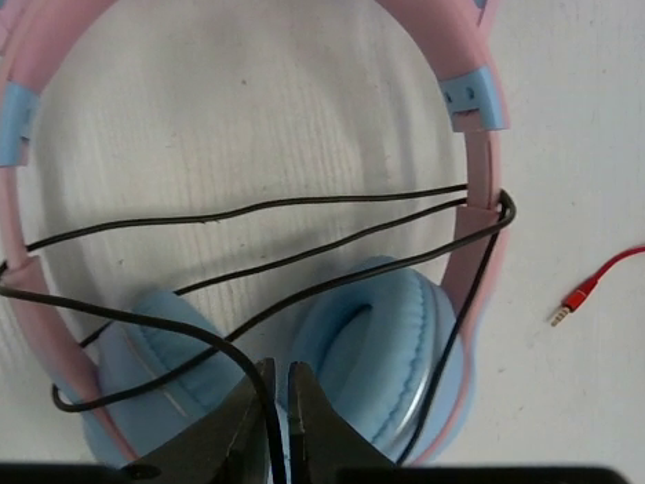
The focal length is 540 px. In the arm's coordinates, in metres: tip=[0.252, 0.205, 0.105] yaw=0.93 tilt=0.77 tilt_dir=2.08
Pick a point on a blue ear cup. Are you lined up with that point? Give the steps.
Blue ear cup: at (135, 355)
Spot straight below the gripper: (210, 314)
Offset right in the picture ≈ -0.036 m
Offset up in the picture ≈ -0.001 m
Picture right, in the arm's axes = (cos(yaw), sin(yaw)) = (cos(0.93), sin(0.93)) = (0.598, 0.802)
Picture up, in the arm's axes = (-sin(yaw), cos(yaw)) = (-0.802, 0.598)
Move = offset right × picture right + offset up × picture up = -0.036 × (0.598, 0.802) + (-0.001) × (-0.802, 0.598) = (-0.021, -0.029) m
Target = tip + move = (0.252, 0.205) + (-0.021, -0.029) = (0.231, 0.176) m
Length of the move = √((-0.021)² + (-0.029)²) = 0.036 m
Lined up (within 0.02 m)? 0.036 ≥ 0.02, so no
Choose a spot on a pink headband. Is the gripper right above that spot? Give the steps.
Pink headband: at (32, 15)
Spot straight below the gripper: (210, 314)
Offset right in the picture ≈ -0.058 m
Offset up in the picture ≈ 0.094 m
Picture right, in the arm's axes = (cos(yaw), sin(yaw)) = (cos(0.93), sin(0.93)) = (0.598, 0.802)
Picture up, in the arm's axes = (-sin(yaw), cos(yaw)) = (-0.802, 0.598)
Move = offset right × picture right + offset up × picture up = -0.058 × (0.598, 0.802) + 0.094 × (-0.802, 0.598) = (-0.110, 0.010) m
Target = tip + move = (0.252, 0.205) + (-0.110, 0.010) = (0.142, 0.215) m
Length of the move = √((-0.110)² + 0.010²) = 0.110 m
Lined up (within 0.02 m)? 0.110 ≥ 0.02, so no
